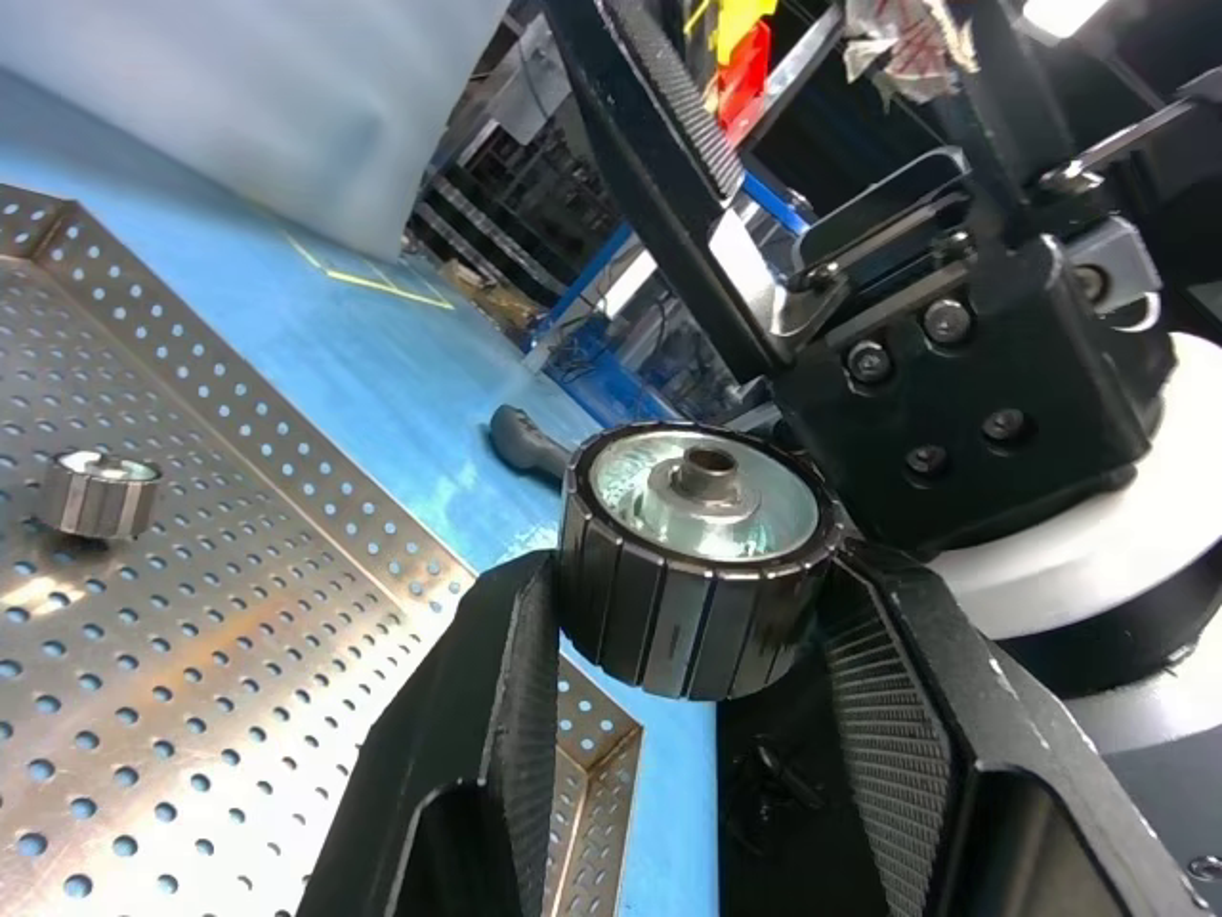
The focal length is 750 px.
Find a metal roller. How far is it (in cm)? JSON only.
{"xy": [701, 535], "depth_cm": 8.8}
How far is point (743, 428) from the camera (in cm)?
12.5
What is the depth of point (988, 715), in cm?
6.2
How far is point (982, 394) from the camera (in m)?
0.099
